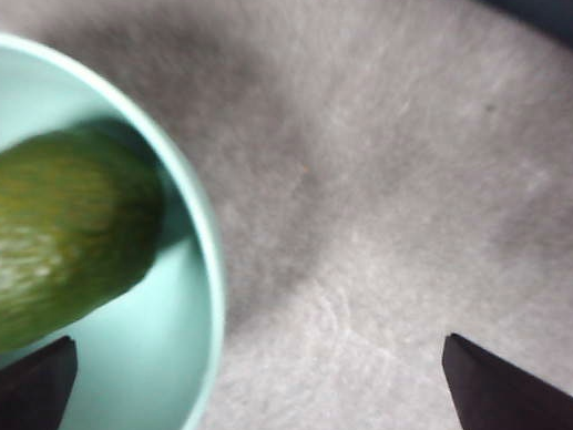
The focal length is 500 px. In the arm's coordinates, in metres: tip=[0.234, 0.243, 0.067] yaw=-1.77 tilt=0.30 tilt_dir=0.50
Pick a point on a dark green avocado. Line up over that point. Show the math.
Dark green avocado: pixel (29, 254)
Where the gripper would land: (288, 300)
Offset right in the image ≈ -0.056 m
Offset up in the image ≈ 0.023 m
Image right, in the arm's axes = (cos(yaw), sin(yaw)) = (cos(-1.77), sin(-1.77)) = (-0.198, -0.980)
Image up, in the arm's axes = (-sin(yaw), cos(yaw)) = (0.980, -0.198)
Move = offset right * image right + offset up * image up = -0.056 * (-0.198, -0.980) + 0.023 * (0.980, -0.198) = (0.034, 0.050) m
Goal = tip + move = (0.234, 0.243) + (0.034, 0.050) = (0.268, 0.293) m
Distance to move = sqrt(0.034^2 + 0.050^2) = 0.060 m
Lined up before moving (within 0.02 m)? 0.060 >= 0.02, so no
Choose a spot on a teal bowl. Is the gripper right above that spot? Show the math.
Teal bowl: pixel (208, 267)
Where the gripper would land: (288, 300)
Offset right in the image ≈ -0.011 m
Offset up in the image ≈ 0.022 m
Image right, in the arm's axes = (cos(yaw), sin(yaw)) = (cos(-1.77), sin(-1.77)) = (-0.198, -0.980)
Image up, in the arm's axes = (-sin(yaw), cos(yaw)) = (0.980, -0.198)
Move = offset right * image right + offset up * image up = -0.011 * (-0.198, -0.980) + 0.022 * (0.980, -0.198) = (0.024, 0.006) m
Goal = tip + move = (0.234, 0.243) + (0.024, 0.006) = (0.258, 0.249) m
Distance to move = sqrt(0.024^2 + 0.006^2) = 0.025 m
Lined up (within 0.02 m)? 0.025 >= 0.02, so no
